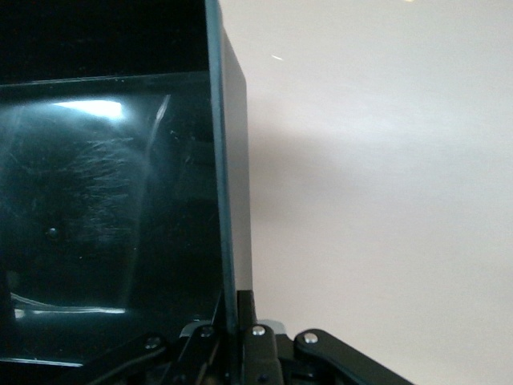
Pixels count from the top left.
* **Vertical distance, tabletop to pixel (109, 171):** 7.6 inches
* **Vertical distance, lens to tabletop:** 15.2 inches
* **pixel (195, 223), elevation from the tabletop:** 7.5 inches
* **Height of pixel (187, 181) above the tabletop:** 7.5 inches
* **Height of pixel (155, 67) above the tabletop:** 7.6 inches
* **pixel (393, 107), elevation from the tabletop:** 0.0 inches
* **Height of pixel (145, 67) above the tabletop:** 7.7 inches
